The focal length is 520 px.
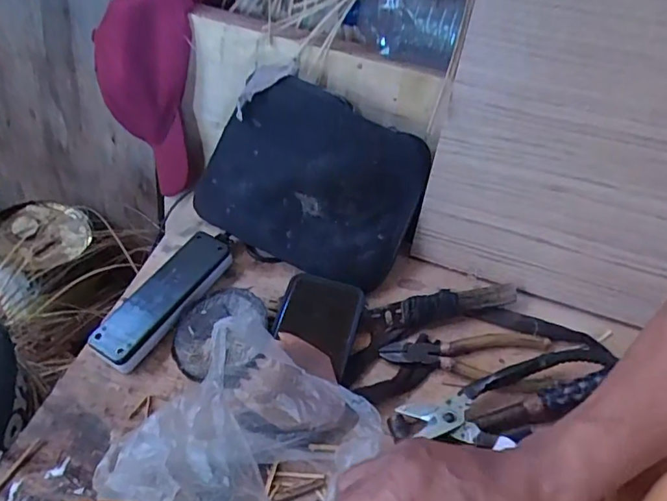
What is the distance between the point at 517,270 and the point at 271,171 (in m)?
0.286

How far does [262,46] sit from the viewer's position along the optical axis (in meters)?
0.594

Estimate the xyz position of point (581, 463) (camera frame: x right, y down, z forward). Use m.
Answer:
(0.128, 0.110, 0.267)

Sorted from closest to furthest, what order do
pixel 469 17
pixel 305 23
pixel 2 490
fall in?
pixel 2 490, pixel 469 17, pixel 305 23

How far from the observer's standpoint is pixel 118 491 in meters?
0.388

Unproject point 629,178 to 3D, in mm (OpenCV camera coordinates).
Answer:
(273, -66, 480)

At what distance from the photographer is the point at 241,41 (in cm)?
60.1

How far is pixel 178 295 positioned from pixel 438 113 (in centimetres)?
32.1

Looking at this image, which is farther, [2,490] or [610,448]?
[2,490]

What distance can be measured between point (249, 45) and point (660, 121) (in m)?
0.429

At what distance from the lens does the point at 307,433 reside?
0.448m

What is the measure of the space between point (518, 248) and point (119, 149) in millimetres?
640

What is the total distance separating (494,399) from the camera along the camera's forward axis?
491 millimetres

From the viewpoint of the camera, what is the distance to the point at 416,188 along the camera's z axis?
0.545 m

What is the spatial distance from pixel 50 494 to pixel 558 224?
52.7cm

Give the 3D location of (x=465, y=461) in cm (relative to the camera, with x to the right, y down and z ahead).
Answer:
(7.1, 11.3, 27.8)

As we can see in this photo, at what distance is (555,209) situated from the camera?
1.687 feet

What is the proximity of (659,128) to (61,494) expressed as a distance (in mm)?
605

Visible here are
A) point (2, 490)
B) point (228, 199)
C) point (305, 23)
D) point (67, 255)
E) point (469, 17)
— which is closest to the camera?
point (2, 490)

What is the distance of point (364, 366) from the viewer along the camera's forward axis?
20.25 inches

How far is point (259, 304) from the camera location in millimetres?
523

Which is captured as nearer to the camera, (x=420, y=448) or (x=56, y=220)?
(x=420, y=448)

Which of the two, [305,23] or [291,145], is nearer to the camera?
[291,145]
